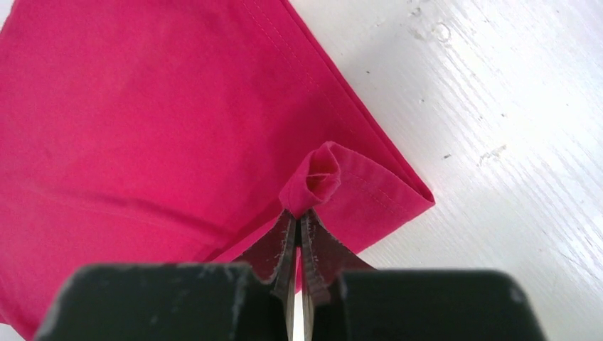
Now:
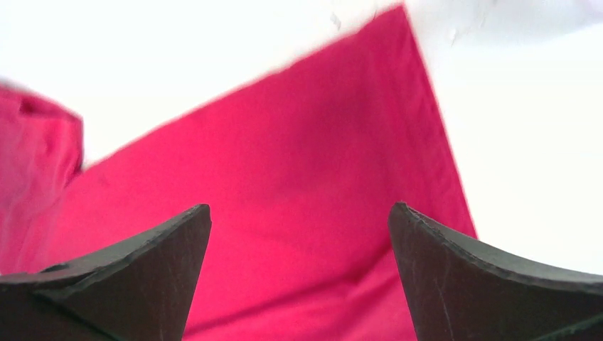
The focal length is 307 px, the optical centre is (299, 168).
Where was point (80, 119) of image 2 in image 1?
out of view
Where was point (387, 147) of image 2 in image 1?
[239, 83]
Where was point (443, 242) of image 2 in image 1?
on the gripper
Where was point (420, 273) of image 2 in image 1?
on the gripper
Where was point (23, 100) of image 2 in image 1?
out of view
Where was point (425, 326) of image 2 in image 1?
on the gripper
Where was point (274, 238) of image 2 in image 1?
[189, 222]
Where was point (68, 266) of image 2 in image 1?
on the gripper
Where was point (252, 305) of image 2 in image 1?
hidden
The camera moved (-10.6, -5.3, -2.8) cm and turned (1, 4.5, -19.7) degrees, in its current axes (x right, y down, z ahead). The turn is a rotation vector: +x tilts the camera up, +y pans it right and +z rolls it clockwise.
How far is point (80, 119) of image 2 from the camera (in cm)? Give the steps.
In image 1: out of view, so can't triangulate
Estimated depth ≈ 33.9 cm
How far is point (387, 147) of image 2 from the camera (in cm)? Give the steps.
In image 1: (239, 83)
Lens distortion: small
With the camera's turn undone = (239, 83) rotated by (-1, -4.5, 19.7) degrees = (246, 68)
Parallax in x = 246 - 387 = -141 px
Pixels from centre = 246 - 299 = -53 px
Depth = (focal length × move right - pixels from centre × move ahead) / parallax = (307 × (-10.6) - (-53) × (-2.8)) / (-141) = (-3254.2 - 148.4) / (-141) = -3402.6 / (-141) = 24.1 cm
